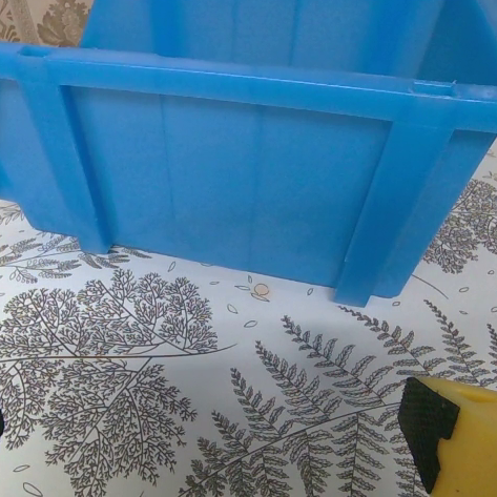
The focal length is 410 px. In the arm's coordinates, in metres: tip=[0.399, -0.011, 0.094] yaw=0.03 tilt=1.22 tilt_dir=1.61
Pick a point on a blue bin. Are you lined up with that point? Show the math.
Blue bin: pixel (224, 171)
Spot straight below the gripper: (207, 493)
Gap right in the image ≈ 0.011 m
Gap up in the image ≈ 0.101 m
Image right, in the arm's axes = (cos(yaw), sin(yaw)) = (cos(0.03), sin(0.03)) = (1.000, 0.030)
Image up, in the arm's axes = (-sin(yaw), cos(yaw)) = (-0.030, 1.000)
Move = gap right × image right + gap up × image up = 0.011 × (1.000, 0.030) + 0.101 × (-0.030, 1.000) = (0.008, 0.101) m
Target = tip + move = (0.399, -0.011) + (0.008, 0.101) = (0.407, 0.090) m
Length of the move = √(0.008² + 0.101²) = 0.101 m
Lined up (within 0.02 m)? 0.101 ≥ 0.02, so no
